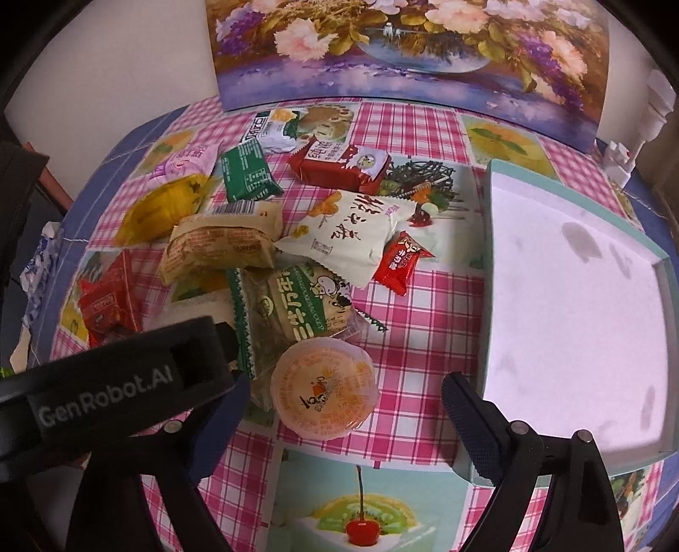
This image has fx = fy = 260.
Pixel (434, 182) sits 20.6 centimeters from the camera.
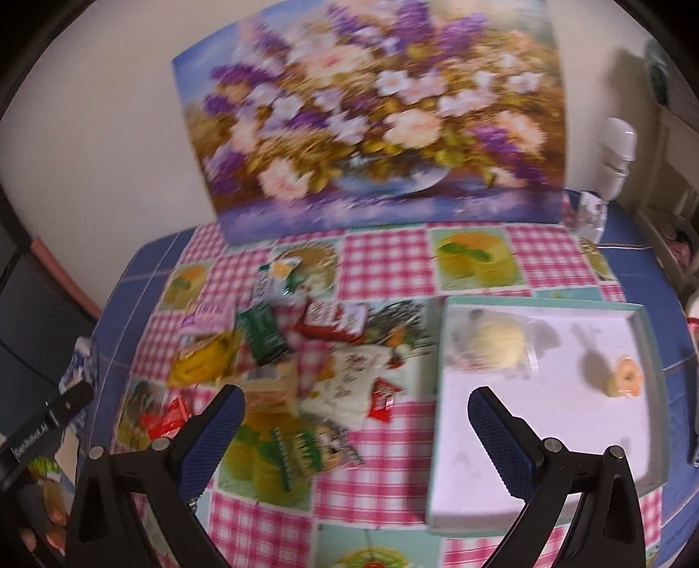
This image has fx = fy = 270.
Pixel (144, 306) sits 44.6 centimeters from the camera.
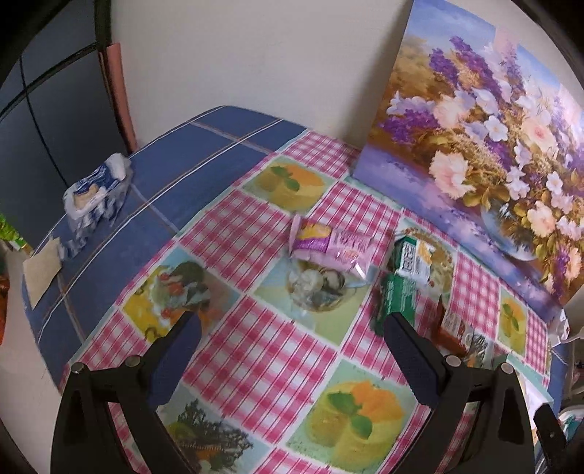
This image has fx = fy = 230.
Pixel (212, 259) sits 27.5 centimeters from the camera.
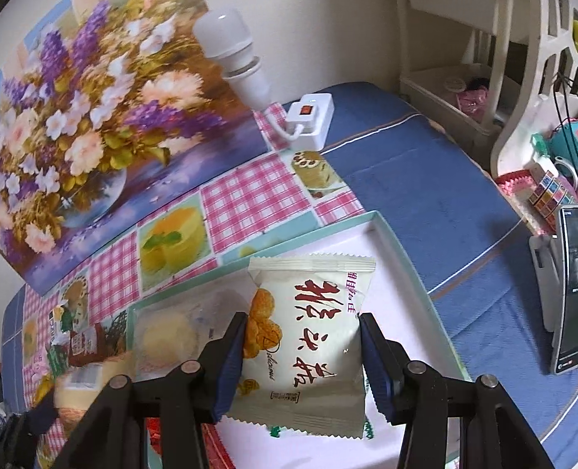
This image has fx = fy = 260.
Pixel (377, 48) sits 38.5 centimeters from the camera.
